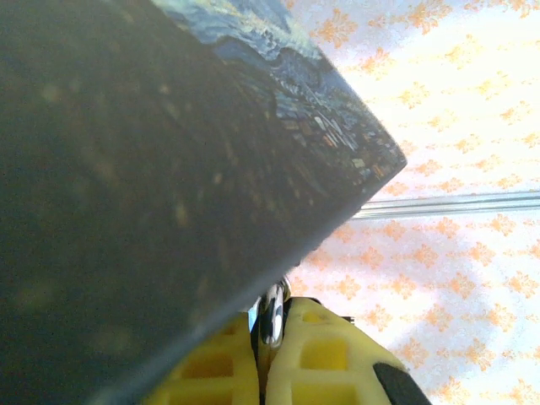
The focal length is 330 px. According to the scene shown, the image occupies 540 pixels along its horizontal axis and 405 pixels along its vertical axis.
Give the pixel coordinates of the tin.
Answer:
(170,169)

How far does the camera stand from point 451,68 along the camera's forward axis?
517mm

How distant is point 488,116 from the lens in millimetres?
593

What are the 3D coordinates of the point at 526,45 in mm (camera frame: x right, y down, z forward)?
(379, -229, 478)

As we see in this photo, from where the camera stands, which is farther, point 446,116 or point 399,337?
point 399,337

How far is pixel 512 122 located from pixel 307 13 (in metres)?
0.435

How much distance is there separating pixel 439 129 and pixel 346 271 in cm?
37.8

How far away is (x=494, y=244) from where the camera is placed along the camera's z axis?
2.481ft

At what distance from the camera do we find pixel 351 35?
0.482 meters

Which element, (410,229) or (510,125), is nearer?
(510,125)

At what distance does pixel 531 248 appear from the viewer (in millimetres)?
733

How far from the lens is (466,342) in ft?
2.203

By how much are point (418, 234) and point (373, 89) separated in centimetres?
41.2

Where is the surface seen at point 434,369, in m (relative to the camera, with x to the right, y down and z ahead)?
(0.339, 0.334, 0.659)

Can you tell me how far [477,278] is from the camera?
0.729 metres

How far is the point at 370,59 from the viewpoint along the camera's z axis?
51.3 cm

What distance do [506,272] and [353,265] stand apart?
328mm

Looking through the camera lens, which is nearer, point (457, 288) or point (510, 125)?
point (510, 125)
